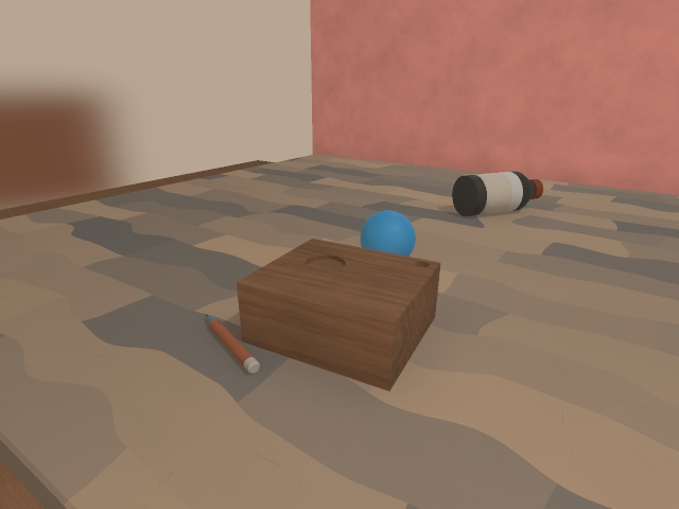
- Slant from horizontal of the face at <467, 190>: 90 degrees
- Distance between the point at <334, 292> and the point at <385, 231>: 145 mm
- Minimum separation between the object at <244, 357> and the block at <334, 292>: 5 mm
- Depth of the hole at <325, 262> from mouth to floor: 3 mm
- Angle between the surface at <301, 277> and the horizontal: 0 degrees
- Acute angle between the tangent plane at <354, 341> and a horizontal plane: 90 degrees
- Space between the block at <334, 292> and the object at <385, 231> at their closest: 55 mm
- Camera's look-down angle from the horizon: 22 degrees
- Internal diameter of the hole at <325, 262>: 31 mm
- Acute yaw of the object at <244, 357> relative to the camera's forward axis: 37 degrees
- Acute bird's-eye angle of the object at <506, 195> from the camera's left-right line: 22 degrees
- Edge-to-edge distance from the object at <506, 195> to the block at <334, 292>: 280 mm
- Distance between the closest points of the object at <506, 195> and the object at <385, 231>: 175 mm
